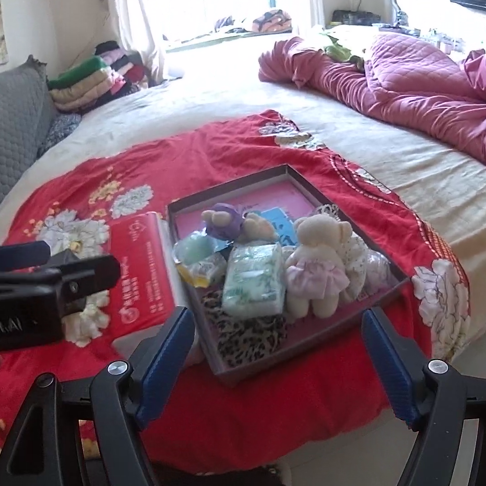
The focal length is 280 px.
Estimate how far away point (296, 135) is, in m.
0.65
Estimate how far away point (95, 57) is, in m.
1.31
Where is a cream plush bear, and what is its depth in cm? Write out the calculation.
Pixel: (317, 277)
Endpoints: (315, 315), (320, 213)
Span in pixels = √((320 − 315)² + (315 − 213)²) = 102 px
True span ≈ 10.2 cm
Depth = focal length × true span / span in pixels = 280 × 10.2 / 102 = 28.0 cm
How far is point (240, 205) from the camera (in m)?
0.46
